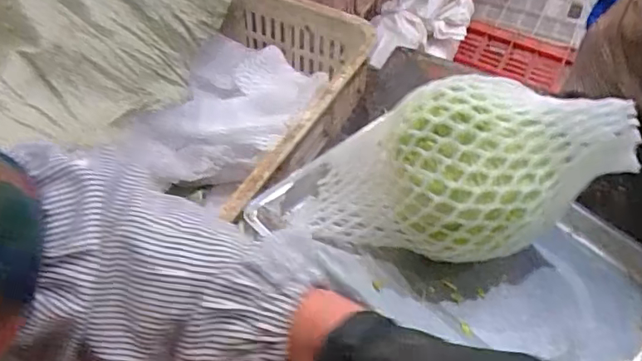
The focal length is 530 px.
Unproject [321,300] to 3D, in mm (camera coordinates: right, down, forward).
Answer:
(0, 59, 262)

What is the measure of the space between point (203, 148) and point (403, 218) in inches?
15.98

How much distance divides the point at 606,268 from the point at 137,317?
1.279 feet

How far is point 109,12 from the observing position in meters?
0.718

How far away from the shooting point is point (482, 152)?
37.8cm

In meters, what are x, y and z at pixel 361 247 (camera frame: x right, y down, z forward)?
(0.036, 0.059, 0.468)

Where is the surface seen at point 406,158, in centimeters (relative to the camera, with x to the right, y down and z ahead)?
(6.6, -1.7, 40.5)

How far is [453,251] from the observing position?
1.361ft

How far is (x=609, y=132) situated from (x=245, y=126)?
490 mm

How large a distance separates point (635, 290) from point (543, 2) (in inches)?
46.22

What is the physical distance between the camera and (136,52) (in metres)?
0.704

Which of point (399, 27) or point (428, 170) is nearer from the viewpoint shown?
point (428, 170)

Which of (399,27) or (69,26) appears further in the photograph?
(399,27)

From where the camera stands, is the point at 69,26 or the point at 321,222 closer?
the point at 321,222

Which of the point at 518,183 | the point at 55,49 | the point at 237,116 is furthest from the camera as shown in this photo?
the point at 237,116

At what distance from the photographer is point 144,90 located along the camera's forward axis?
67.1cm

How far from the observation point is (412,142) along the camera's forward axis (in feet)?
1.305

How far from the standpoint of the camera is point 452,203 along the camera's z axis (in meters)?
0.380

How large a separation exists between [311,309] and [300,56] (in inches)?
24.50

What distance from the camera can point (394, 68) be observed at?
782mm

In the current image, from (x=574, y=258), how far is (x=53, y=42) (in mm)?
589

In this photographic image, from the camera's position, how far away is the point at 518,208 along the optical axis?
1.236ft

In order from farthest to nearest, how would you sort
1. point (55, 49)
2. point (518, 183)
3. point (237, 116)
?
point (237, 116)
point (55, 49)
point (518, 183)
